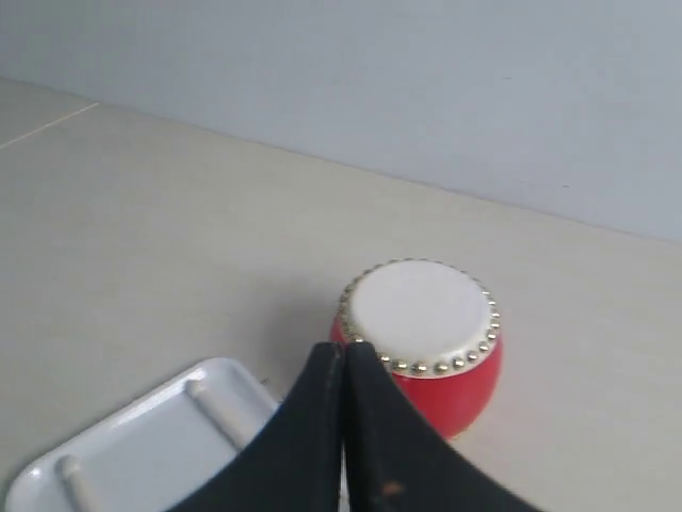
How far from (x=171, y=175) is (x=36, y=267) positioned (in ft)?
0.742

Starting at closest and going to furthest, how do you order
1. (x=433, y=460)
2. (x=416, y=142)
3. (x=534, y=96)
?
(x=433, y=460) → (x=534, y=96) → (x=416, y=142)

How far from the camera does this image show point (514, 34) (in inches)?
21.98

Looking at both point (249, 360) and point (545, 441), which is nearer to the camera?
point (545, 441)

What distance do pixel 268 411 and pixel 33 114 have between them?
0.792 m

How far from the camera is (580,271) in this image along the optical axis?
579mm

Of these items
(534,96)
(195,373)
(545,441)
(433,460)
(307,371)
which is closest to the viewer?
(433,460)

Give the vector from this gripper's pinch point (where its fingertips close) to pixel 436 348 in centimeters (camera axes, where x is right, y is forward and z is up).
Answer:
(6.5, 24.0, -4.4)

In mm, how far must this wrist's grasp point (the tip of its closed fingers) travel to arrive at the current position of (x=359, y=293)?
286

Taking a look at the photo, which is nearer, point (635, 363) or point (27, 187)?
point (635, 363)

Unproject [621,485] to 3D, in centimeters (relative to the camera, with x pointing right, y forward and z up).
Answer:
(20.9, 39.1, -18.5)

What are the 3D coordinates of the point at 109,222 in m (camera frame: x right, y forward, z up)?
(-0.298, 0.684, 0.017)

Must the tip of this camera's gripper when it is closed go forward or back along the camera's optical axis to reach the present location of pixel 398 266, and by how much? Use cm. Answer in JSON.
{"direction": "forward", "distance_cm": 31.1}

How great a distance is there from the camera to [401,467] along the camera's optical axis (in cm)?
7.0

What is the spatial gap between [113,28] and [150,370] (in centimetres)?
63.1

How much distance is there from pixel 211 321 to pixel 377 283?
20.9 cm

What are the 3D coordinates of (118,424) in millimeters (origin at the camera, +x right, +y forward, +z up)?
(-183, 441, -157)

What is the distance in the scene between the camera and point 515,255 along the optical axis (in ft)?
1.984

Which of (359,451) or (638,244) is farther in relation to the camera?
(638,244)

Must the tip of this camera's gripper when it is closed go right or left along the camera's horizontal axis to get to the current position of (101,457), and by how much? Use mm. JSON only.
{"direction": "left", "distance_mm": 191}

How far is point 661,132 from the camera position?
0.540 metres

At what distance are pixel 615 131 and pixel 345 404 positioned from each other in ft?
1.857

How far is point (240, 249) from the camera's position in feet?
2.071

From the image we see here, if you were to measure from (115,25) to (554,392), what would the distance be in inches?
32.88

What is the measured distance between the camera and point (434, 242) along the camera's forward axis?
630 millimetres

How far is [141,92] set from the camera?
921 millimetres

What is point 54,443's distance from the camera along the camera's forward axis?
1.429 ft
